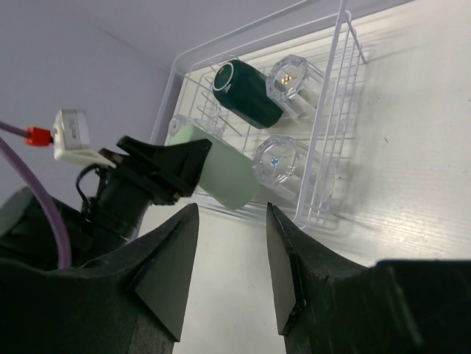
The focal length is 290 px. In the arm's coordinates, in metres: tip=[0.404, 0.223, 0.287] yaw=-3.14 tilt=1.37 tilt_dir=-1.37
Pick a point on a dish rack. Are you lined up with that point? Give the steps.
Dish rack: at (333, 48)
Where the gripper would land if it went straight down: (406, 262)
Gap right in the picture ≈ 0.004 m
Gap up in the picture ≈ 0.233 m
Picture right, in the arm's axes = (cos(yaw), sin(yaw)) = (cos(-3.14), sin(-3.14)) = (-1.000, -0.002)
Picture up, in the arm's axes = (-sin(yaw), cos(yaw)) = (0.002, -1.000)
Move = gap right · picture right + gap up · picture up = 0.004 · (-1.000, -0.002) + 0.233 · (0.002, -1.000) = (-0.004, -0.233) m
New position = tip + move = (0.404, 0.223) + (-0.004, -0.233) = (0.400, -0.010) m
Length of the move = √((-0.004)² + (-0.233)²) = 0.233 m
Lined up (within 0.02 m)? 0.233 ≥ 0.02, so no
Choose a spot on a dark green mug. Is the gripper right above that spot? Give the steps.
Dark green mug: at (239, 90)
Where the gripper would land if it went straight down: (406, 262)
Gap right in the picture ≈ -0.140 m
Gap up in the picture ≈ 0.246 m
Picture right, in the arm's axes = (cos(yaw), sin(yaw)) = (cos(-3.14), sin(-3.14)) = (-1.000, -0.002)
Picture up, in the arm's axes = (-sin(yaw), cos(yaw)) = (0.002, -1.000)
Move = gap right · picture right + gap up · picture up = -0.140 · (-1.000, -0.002) + 0.246 · (0.002, -1.000) = (0.140, -0.246) m
New position = tip + move = (0.404, 0.223) + (0.140, -0.246) = (0.544, -0.023) m
Length of the move = √(0.140² + (-0.246)²) = 0.283 m
Lined up (within 0.02 m)? 0.283 ≥ 0.02, so no
